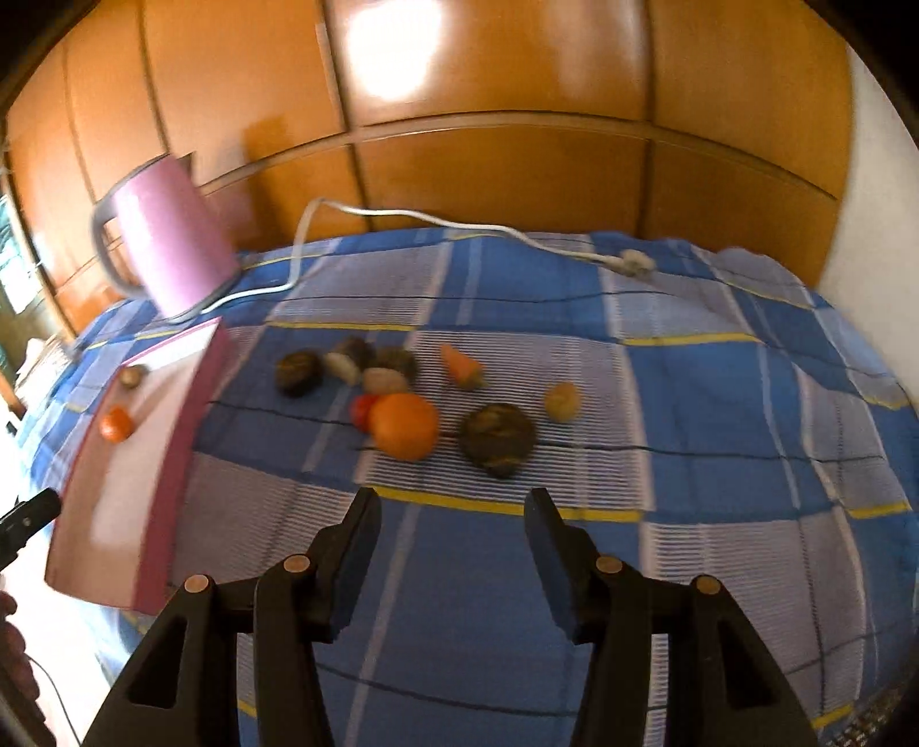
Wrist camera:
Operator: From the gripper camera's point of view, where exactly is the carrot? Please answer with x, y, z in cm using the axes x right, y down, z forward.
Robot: (0.9, -2.2, 24.2)
